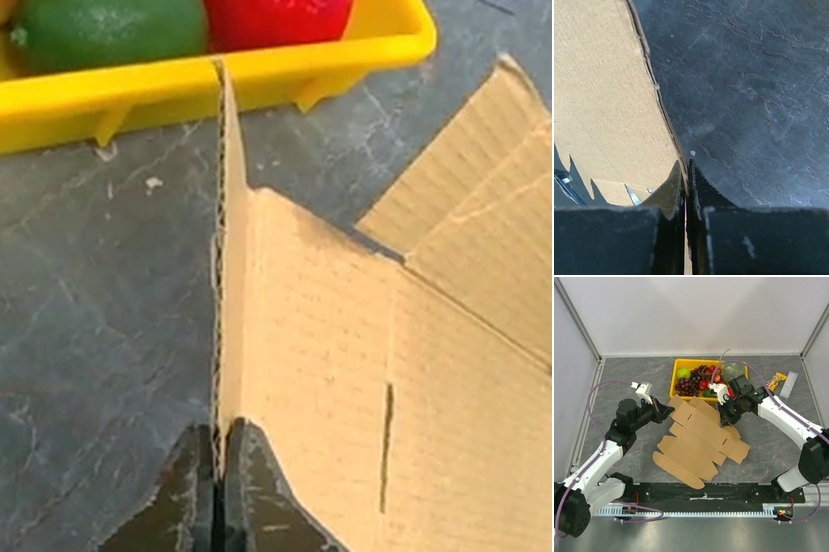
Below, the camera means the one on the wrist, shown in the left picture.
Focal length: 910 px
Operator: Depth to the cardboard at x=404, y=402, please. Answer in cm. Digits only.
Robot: 22.2
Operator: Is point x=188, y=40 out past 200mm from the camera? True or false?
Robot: True.
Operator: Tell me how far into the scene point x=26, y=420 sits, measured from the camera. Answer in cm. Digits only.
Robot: 33.0
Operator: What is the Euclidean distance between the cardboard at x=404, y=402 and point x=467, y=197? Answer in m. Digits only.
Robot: 0.051
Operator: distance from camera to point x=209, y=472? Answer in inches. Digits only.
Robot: 4.8
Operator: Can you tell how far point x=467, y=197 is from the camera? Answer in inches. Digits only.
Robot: 8.8
